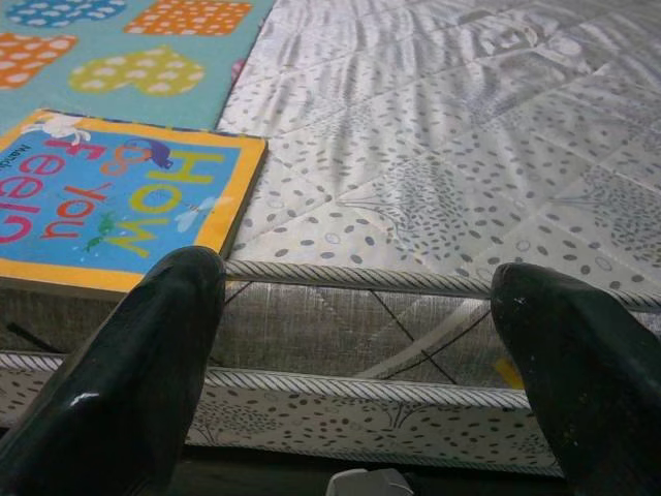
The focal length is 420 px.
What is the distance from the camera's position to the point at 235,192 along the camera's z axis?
0.281 meters

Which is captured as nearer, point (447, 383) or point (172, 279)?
point (172, 279)

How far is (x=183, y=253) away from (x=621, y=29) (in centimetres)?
74.5

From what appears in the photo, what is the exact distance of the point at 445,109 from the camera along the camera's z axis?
400 millimetres

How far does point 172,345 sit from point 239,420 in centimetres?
26.9

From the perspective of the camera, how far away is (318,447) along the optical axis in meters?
0.341

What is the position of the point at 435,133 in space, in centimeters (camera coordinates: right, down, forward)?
(8.7, -10.1, 36.7)

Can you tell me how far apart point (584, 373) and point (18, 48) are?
1.935 ft

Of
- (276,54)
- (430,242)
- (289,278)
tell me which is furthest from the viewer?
(276,54)

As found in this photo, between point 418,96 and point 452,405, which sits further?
point 418,96

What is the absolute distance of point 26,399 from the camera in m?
0.283

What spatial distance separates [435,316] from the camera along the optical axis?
0.243 metres

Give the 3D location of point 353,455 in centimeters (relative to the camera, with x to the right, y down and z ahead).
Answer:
(1.5, 17.2, 35.0)

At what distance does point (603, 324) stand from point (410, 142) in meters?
0.307

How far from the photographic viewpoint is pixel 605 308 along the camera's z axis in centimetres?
7.0

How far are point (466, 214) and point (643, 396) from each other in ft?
0.802

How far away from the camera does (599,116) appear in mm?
407

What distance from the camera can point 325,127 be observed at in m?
0.366

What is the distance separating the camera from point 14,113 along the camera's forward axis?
35.2cm

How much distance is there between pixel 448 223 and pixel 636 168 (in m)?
0.188

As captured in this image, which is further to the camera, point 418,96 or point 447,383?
point 418,96

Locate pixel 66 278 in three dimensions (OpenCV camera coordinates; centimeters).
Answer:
(-13.9, 1.5, 21.5)

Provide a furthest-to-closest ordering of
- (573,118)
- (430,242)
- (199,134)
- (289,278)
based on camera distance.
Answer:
(573,118), (199,134), (430,242), (289,278)
